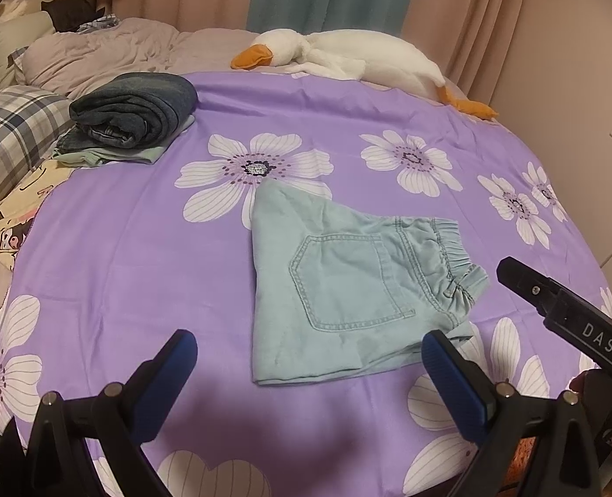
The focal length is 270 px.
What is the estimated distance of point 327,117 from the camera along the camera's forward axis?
0.555 m

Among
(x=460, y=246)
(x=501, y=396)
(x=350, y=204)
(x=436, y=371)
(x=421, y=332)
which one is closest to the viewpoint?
(x=501, y=396)

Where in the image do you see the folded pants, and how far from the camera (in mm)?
(347,294), 242 mm

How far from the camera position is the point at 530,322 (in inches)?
10.82

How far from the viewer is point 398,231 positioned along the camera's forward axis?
29.0cm

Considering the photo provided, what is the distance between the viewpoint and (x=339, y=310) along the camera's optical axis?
231 millimetres

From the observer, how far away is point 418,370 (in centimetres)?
22.0

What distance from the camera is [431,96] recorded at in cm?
71.1

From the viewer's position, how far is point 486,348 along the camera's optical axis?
242 mm

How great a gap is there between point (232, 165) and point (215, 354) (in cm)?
28.4

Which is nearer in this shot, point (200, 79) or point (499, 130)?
point (200, 79)

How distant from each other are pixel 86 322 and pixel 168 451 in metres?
0.146

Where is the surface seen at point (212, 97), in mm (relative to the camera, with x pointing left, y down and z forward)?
(207, -332, 497)

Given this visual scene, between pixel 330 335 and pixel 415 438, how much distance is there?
0.125m

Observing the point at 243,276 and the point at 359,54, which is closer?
the point at 243,276

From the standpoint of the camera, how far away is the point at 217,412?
0.570 feet

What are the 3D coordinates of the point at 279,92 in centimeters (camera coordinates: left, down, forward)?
(6.1, -34.3, 51.8)

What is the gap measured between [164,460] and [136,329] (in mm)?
120
